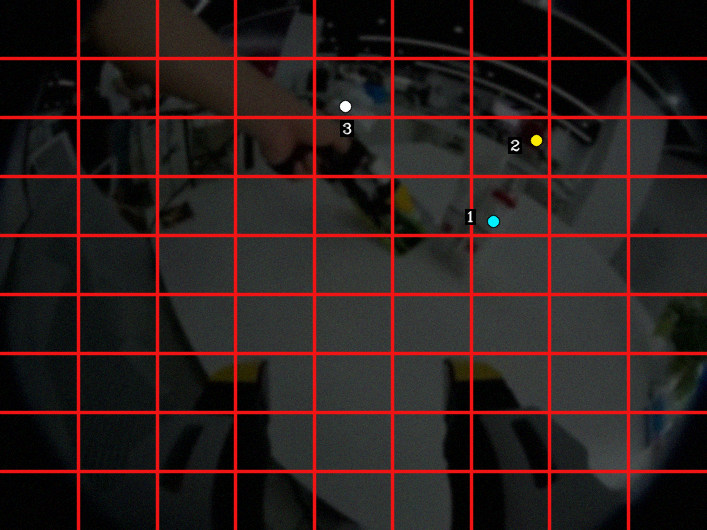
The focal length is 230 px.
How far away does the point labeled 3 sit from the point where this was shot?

approximately 24.3cm

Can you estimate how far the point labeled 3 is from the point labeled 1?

approximately 23.6cm

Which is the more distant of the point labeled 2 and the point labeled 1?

the point labeled 2

